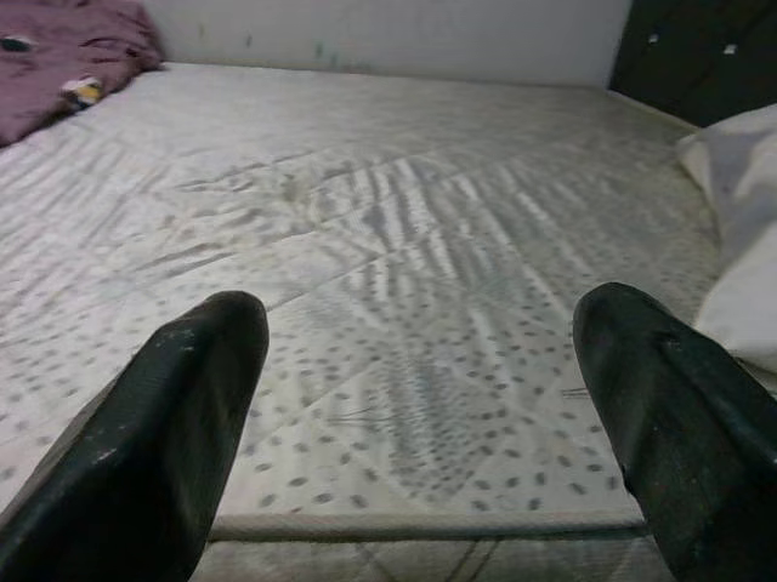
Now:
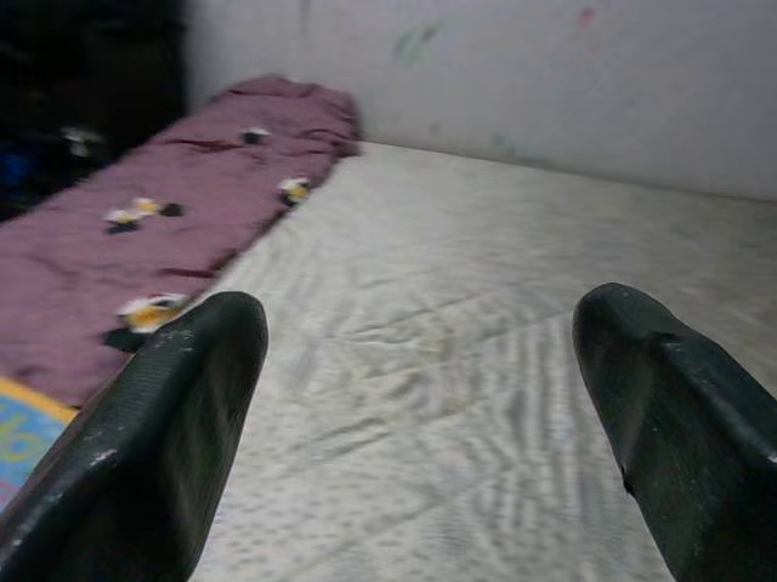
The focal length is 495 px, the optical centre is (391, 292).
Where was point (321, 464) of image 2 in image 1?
[145, 291]
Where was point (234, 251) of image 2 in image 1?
[4, 141]
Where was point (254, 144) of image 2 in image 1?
[18, 52]
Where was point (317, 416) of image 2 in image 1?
[135, 254]
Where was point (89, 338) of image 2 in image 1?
out of view
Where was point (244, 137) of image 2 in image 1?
[4, 44]
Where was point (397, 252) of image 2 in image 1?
[221, 131]
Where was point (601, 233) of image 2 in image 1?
[433, 107]
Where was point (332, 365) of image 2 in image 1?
[150, 215]
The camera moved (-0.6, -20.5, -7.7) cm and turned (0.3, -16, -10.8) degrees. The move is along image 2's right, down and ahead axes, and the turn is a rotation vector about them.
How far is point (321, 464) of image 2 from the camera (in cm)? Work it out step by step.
In image 1: (145, 291)
Lens distortion: small
Corrected for the turn = (145, 291) rotated by (-0.3, 16, 10.8) degrees = (303, 264)
Disparity in y = 264 - 464 = -200 px
Pixels from centre = 264 - 292 = -28 px
Depth = (focal length × move down - pixels from centre × move ahead) / disparity = (495 × (-20.5) - (-28) × (-7.7)) / (-200) = (-10147.5 - 215.6) / (-200) = -10363.1 / (-200) = 51.8 cm
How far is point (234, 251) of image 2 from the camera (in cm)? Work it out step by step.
In image 1: (4, 141)
Lens distortion: small
Corrected for the turn = (4, 141) rotated by (-0.3, 16, 10.8) degrees = (218, 117)
Disparity in y = 117 - 251 = -134 px
Pixels from centre = 117 - 292 = -175 px
Depth = (focal length × move down - pixels from centre × move ahead) / disparity = (495 × (-20.5) - (-175) × (-7.7)) / (-134) = (-10147.5 - 1347.5) / (-134) = -11495 / (-134) = 85.8 cm
